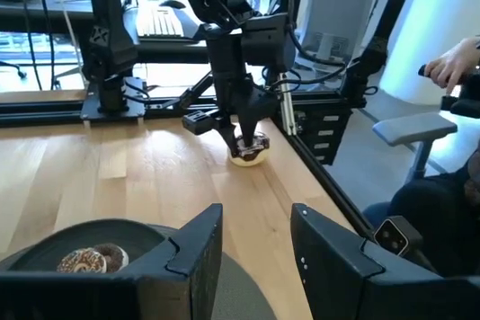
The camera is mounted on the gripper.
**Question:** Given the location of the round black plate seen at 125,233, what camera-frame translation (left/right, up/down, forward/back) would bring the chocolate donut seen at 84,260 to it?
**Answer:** 0.7 in to the right / 0.5 in up / 2.6 in forward

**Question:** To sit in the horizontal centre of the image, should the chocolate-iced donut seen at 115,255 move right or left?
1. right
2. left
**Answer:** 1.

